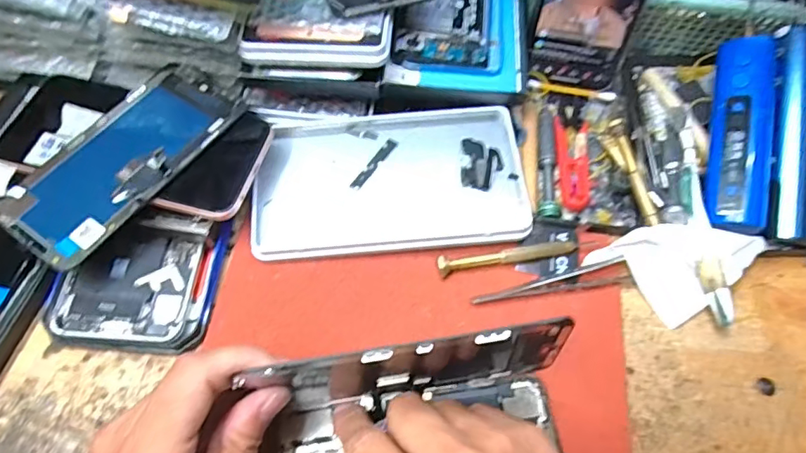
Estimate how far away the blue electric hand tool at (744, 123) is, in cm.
36.1
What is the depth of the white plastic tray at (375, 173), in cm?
36.3
